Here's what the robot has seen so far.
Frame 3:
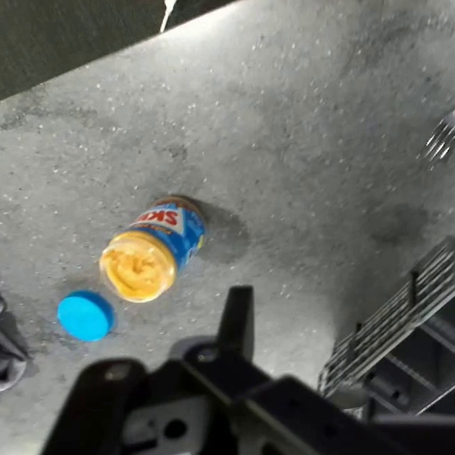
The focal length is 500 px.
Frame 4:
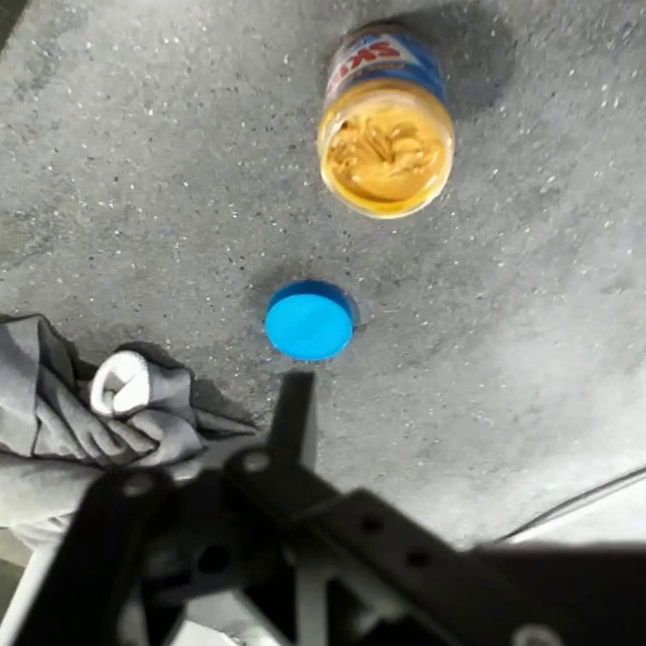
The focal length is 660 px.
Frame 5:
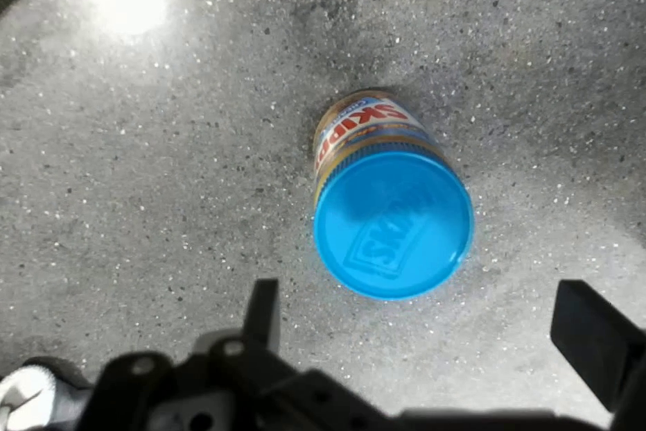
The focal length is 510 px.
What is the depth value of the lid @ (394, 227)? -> ~23 cm
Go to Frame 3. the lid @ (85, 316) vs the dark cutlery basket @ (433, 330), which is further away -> the lid
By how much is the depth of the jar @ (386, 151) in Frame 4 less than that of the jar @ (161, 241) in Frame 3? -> 15 cm
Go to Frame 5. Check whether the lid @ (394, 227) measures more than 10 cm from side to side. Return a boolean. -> false
